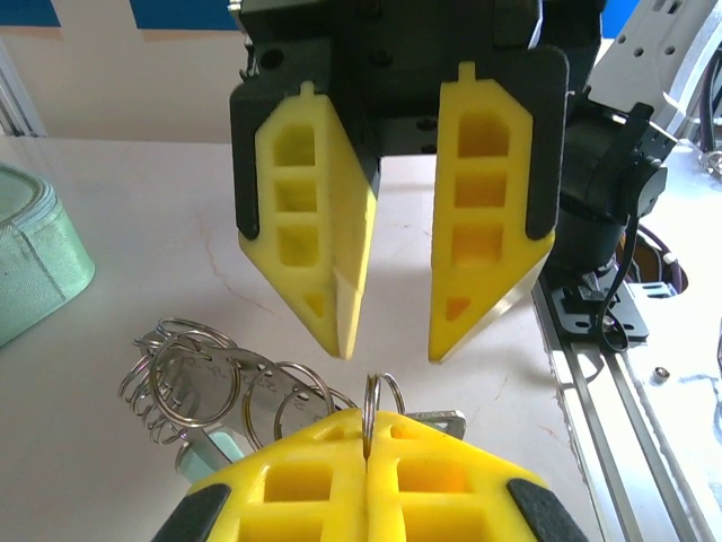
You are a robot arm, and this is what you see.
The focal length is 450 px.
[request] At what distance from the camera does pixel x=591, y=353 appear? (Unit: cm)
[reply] Pixel x=591, y=353 sits about 34.0 cm away.
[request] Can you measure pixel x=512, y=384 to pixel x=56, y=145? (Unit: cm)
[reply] ~67.0 cm
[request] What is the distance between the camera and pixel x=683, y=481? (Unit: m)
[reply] 0.266 m or so.
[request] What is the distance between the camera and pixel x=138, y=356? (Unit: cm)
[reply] Roughly 33.8 cm.
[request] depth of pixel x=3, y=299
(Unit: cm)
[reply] Pixel x=3, y=299 sits about 33.0 cm away.
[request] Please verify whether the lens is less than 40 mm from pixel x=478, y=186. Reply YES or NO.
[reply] NO
